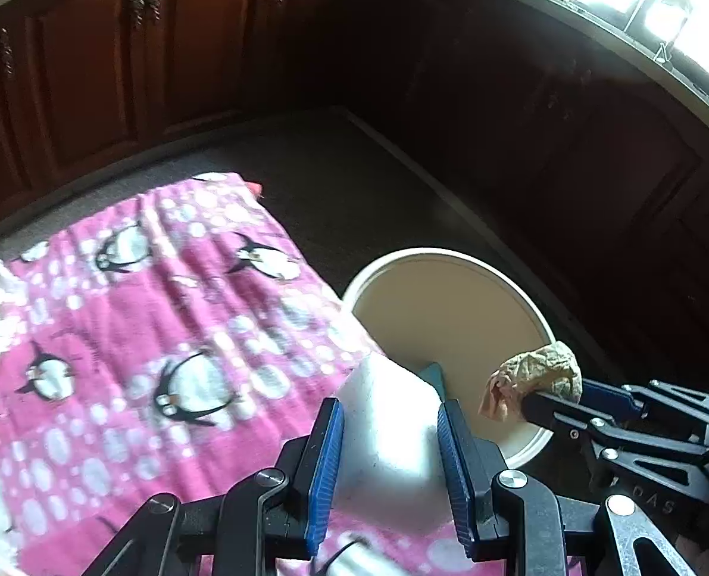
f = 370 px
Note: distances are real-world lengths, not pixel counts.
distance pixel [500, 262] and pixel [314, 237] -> roughly 0.594 metres
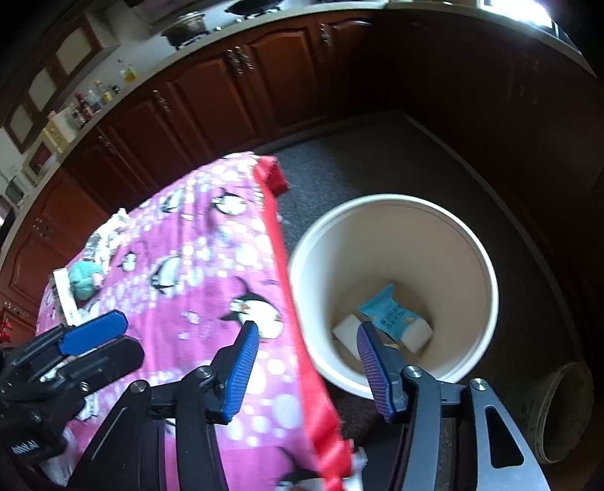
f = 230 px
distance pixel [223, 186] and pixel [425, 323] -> roughly 0.431 metres
